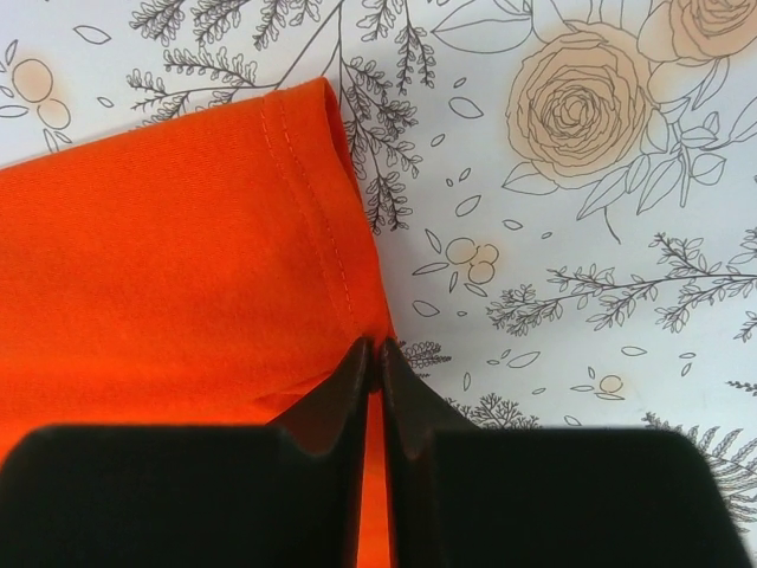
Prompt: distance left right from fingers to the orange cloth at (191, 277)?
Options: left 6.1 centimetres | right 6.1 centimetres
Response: left 6.1 centimetres

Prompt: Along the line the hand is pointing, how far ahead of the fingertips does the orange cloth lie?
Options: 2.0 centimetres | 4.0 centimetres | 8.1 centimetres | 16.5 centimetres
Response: 2.0 centimetres

